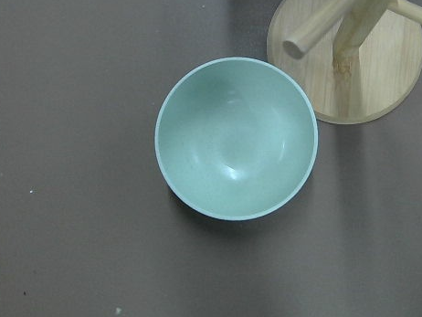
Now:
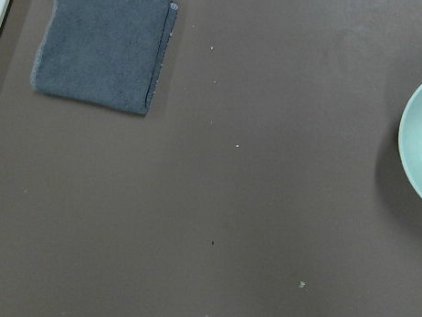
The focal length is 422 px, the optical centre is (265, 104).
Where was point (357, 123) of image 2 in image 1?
[143, 141]
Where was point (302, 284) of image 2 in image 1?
[119, 310]
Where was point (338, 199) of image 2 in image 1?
[137, 219]
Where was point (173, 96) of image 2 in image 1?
out of view
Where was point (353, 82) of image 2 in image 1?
[132, 102]
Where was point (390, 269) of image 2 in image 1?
[197, 272]
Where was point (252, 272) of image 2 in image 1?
[68, 311]
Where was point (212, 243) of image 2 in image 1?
[24, 293]
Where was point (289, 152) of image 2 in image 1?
[82, 185]
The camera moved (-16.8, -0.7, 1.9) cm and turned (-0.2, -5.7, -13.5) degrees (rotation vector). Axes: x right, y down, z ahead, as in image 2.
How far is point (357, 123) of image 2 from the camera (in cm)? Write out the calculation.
In image 1: (143, 141)
Lens distortion: small
Without the rotation = (143, 141) rotated by (0.2, 5.7, 13.5) degrees = (182, 115)
Disparity in x = 182 - 357 = -175 px
Pixels from centre = 182 - 265 = -83 px
Depth = (focal length · move right - pixels from centre · move ahead) / disparity = (422 · (-16.8) - (-83) · 1.9) / (-175) = (-7089.6 - (-157.7)) / (-175) = -6931.9 / (-175) = 39.6 cm
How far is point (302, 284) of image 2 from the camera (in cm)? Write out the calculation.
In image 1: (119, 310)
Lens distortion: small
Without the rotation = (119, 310) rotated by (0.2, 5.7, 13.5) degrees = (123, 268)
Disparity in x = 123 - 302 = -179 px
Pixels from centre = 123 - 265 = -142 px
Depth = (focal length · move right - pixels from centre · move ahead) / disparity = (422 · (-16.8) - (-142) · 1.9) / (-179) = (-7089.6 - (-269.8)) / (-179) = -6819.8 / (-179) = 38.1 cm
